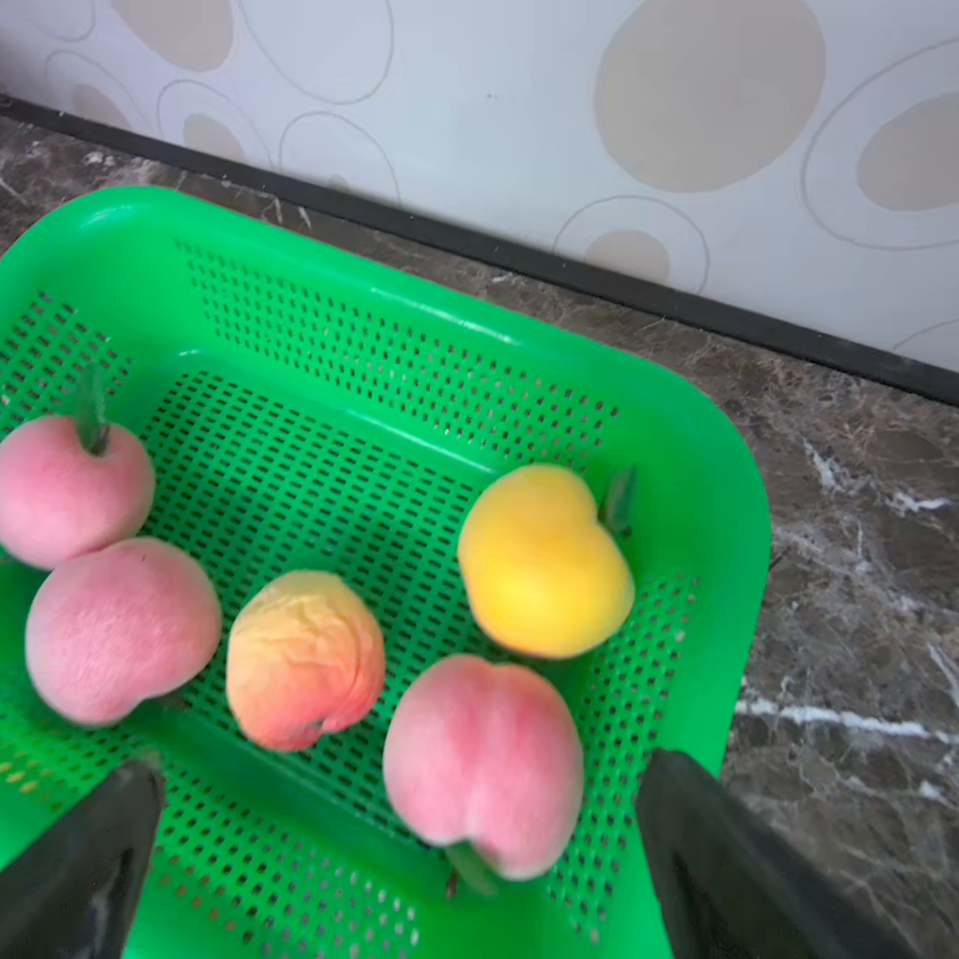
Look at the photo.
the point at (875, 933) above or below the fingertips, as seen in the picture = below
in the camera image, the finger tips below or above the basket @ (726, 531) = below
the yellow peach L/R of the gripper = right
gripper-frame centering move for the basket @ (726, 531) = right by 123 millimeters; down by 22 millimeters
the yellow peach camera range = 229 millimeters
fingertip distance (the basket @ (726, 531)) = 169 millimeters
